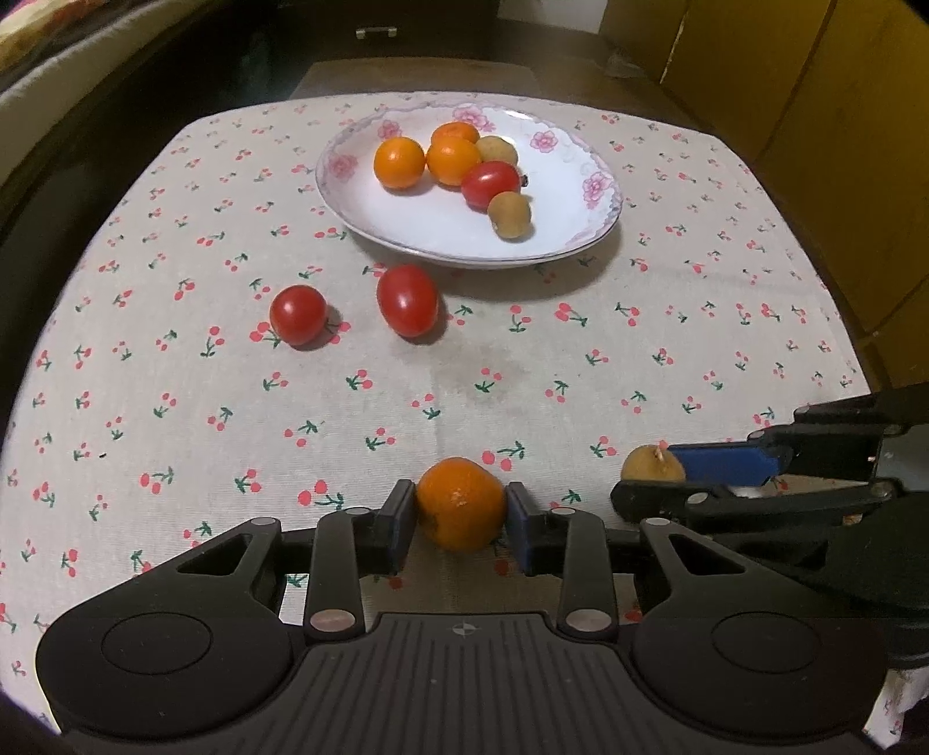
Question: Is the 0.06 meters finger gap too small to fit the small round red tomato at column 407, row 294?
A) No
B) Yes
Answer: A)

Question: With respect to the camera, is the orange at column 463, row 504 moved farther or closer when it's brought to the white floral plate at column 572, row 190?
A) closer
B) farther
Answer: B)

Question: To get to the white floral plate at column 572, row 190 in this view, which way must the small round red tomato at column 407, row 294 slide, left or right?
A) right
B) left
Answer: A)

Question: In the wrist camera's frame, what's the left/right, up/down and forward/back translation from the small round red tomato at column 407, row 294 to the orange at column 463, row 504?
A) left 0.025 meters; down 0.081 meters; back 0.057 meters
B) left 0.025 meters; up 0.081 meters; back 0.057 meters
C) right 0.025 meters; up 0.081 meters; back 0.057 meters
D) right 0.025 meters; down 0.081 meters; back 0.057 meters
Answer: D)

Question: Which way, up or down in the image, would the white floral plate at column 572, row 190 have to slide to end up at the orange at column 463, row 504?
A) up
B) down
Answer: B)

